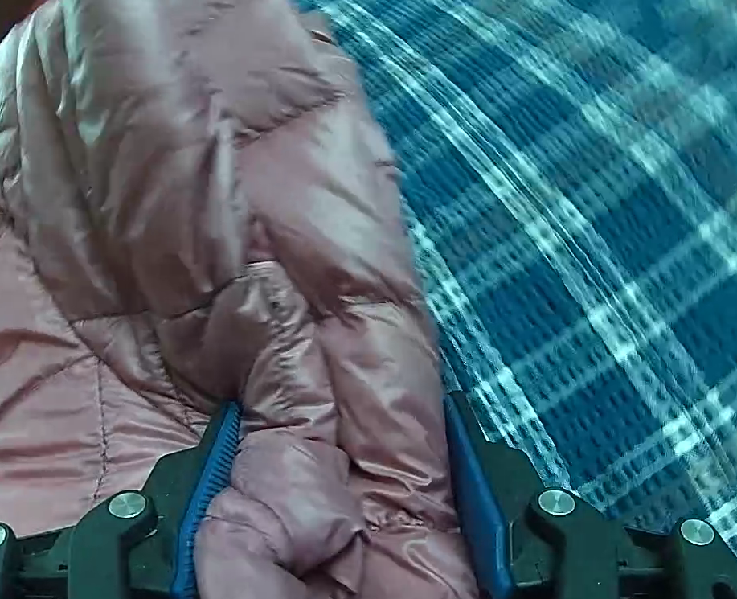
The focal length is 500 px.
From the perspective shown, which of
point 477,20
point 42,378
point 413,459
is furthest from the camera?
point 477,20

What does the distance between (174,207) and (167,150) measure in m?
0.015

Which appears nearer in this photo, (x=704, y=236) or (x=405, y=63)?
(x=704, y=236)

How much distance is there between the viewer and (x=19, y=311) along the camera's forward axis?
0.139 meters

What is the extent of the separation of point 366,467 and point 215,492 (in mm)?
30

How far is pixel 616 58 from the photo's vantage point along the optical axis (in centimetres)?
13.9

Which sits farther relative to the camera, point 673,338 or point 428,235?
point 428,235

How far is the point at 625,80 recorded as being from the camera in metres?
0.134

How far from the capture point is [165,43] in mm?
118

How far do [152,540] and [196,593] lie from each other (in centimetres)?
1.1

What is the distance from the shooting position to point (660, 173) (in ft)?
0.376

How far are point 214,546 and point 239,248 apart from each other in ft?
0.212

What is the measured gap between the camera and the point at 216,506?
0.262ft

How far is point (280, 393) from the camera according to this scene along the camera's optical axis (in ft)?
0.331

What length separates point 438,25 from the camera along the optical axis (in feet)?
0.641

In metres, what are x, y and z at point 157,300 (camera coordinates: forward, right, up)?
(0.119, -0.053, 0.000)

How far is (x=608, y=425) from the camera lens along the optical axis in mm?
96

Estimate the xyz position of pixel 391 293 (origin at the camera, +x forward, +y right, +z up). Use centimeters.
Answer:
(10.7, 0.5, 0.1)

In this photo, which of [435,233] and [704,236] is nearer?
[704,236]

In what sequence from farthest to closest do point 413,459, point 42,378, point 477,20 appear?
point 477,20 → point 42,378 → point 413,459

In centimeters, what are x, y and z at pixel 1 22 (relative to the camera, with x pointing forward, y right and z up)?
(131.4, -141.2, 107.3)

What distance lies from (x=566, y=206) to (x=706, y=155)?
0.146 ft
